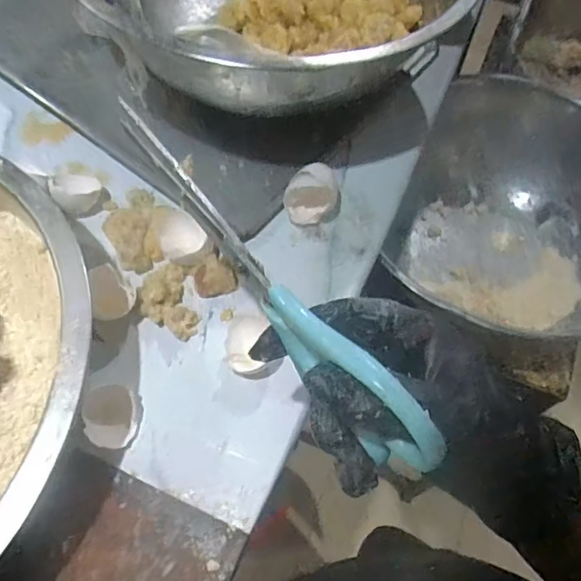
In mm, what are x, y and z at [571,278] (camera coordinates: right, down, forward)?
(303, -13, 577)

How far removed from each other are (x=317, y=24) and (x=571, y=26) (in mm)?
474

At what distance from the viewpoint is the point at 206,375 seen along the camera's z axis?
392 millimetres

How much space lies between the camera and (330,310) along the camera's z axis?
25.9cm

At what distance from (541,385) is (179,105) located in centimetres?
44.8

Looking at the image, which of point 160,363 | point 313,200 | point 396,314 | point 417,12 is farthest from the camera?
point 417,12

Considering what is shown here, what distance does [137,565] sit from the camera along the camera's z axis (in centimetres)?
33.1

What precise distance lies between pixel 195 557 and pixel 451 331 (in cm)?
21.8

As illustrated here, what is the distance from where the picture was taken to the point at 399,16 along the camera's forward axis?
486 mm

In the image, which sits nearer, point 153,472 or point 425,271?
point 153,472

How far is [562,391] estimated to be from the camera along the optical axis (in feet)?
1.784

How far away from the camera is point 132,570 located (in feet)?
1.079

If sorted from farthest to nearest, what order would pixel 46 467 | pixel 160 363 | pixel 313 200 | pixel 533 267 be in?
pixel 533 267 → pixel 313 200 → pixel 160 363 → pixel 46 467

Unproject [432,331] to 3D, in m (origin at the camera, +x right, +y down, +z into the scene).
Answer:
(0.066, 0.019, 0.247)

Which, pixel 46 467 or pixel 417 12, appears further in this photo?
pixel 417 12

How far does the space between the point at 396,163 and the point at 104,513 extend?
0.373 m

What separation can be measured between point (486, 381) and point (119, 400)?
0.797ft

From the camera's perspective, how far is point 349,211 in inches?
18.38

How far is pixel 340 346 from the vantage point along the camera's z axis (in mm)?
220

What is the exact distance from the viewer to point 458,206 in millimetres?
650

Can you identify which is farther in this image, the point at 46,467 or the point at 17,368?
the point at 17,368

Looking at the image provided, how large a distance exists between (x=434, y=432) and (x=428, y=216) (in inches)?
18.46

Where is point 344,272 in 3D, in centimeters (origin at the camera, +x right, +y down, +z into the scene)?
(4.4, -1.5, 43.8)
